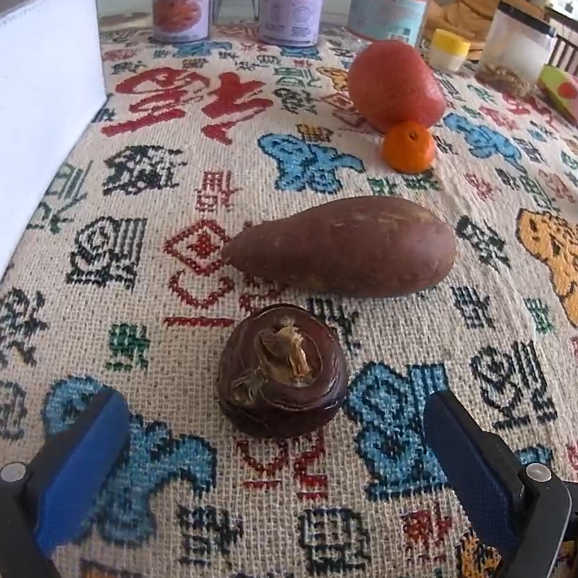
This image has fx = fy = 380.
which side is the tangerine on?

right

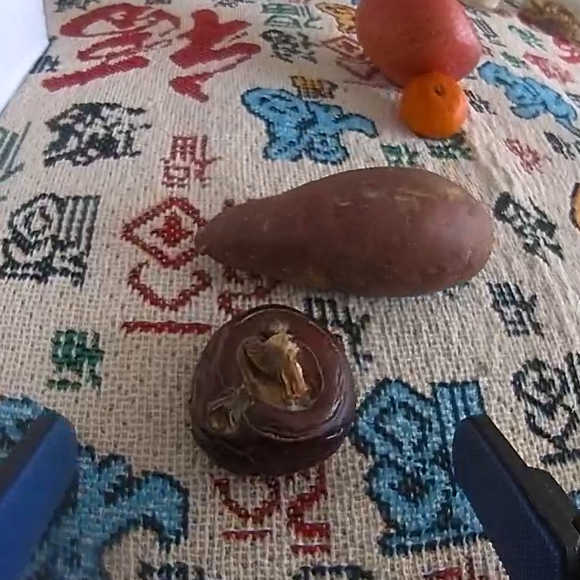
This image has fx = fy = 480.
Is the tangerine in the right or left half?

right

